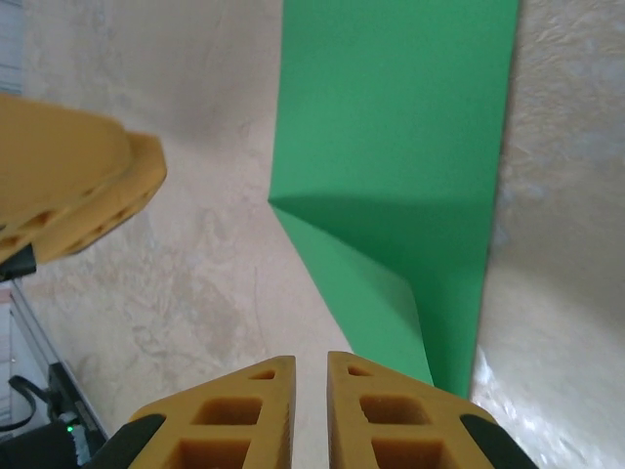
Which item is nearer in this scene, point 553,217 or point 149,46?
point 553,217

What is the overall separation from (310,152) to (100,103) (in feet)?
0.753

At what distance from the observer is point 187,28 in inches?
8.57

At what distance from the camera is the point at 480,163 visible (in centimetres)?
12.0

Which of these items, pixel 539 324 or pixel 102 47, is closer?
pixel 539 324

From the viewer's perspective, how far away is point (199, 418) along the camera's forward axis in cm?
6.7

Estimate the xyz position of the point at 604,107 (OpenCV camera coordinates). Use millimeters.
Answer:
(76, -32, 99)

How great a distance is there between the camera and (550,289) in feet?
0.362

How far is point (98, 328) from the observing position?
35.1cm

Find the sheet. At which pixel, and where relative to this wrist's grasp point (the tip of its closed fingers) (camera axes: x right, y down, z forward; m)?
[391,176], offset (0.029, -0.054, 0.047)

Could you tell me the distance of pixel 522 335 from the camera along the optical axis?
11.6cm

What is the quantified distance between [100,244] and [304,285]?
238mm

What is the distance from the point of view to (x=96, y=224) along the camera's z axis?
0.456 ft

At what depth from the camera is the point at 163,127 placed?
24.4cm

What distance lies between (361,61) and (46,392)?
19.88 inches

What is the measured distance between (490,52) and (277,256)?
0.389 ft

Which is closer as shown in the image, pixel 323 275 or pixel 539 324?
pixel 539 324

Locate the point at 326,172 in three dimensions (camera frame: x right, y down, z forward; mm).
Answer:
(7, -25, 161)
